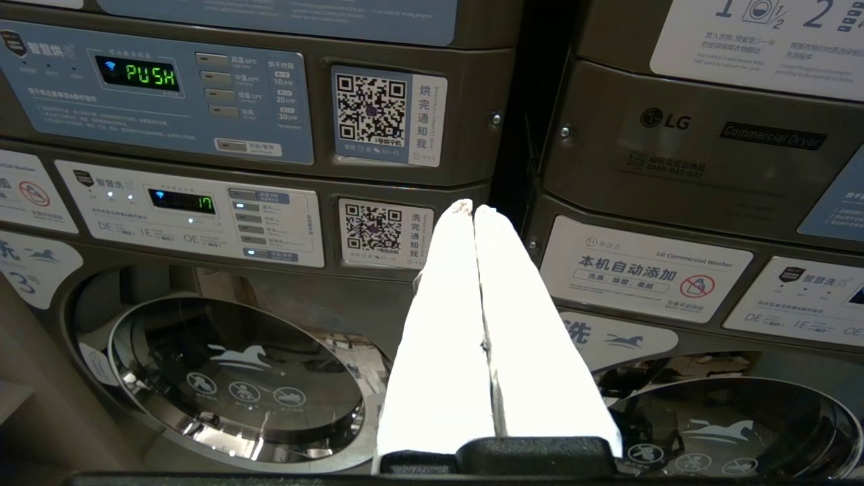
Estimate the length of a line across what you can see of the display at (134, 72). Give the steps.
Physical size ≈ 6.9 cm
Edges: (98, 69), (176, 77)
Size in pixels = sqrt((176 - 98)^2 + (77 - 69)^2) = 78 px
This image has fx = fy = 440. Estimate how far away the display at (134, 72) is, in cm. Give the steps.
Depth = focal length * physical size / size in pixels = 440 * 6.9 / 78 = 38.9 cm
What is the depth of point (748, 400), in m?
0.60
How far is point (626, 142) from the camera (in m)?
0.38
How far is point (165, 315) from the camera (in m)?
0.64
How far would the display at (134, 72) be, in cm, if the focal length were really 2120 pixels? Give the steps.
Depth = focal length * physical size / size in pixels = 2120 * 6.9 / 78 = 187.5 cm
